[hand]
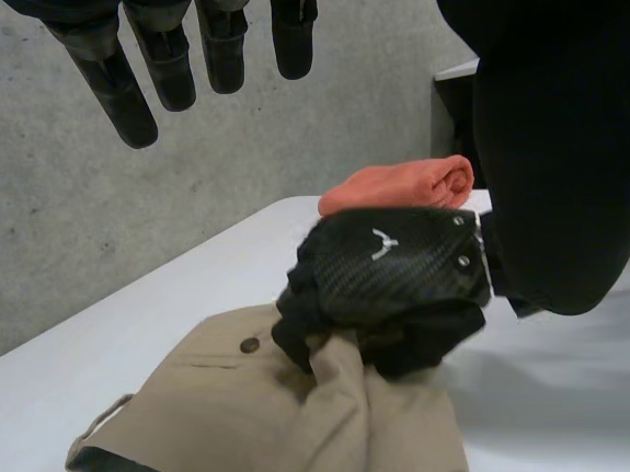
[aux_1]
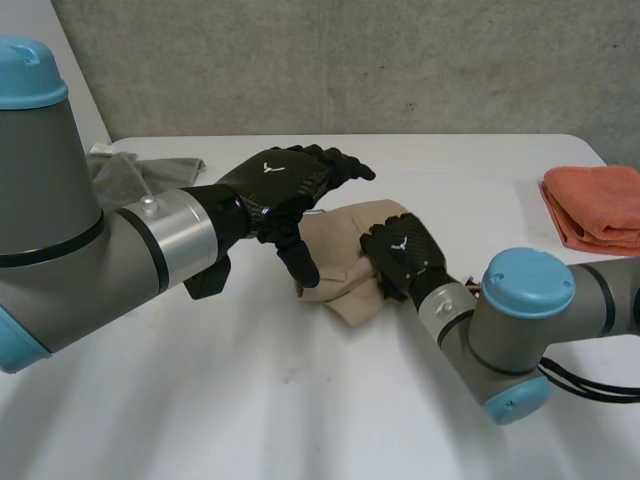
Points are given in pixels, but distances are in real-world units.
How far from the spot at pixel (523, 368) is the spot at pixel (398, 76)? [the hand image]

128.7 cm

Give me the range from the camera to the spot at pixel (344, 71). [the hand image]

120.4 cm

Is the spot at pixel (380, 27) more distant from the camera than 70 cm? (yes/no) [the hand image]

Yes

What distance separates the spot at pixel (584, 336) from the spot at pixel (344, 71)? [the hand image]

101.2 cm

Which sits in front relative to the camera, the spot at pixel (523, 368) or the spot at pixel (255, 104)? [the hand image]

The spot at pixel (523, 368)

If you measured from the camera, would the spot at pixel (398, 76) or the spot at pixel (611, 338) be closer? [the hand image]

The spot at pixel (611, 338)

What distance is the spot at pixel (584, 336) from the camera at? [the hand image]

36.2 cm

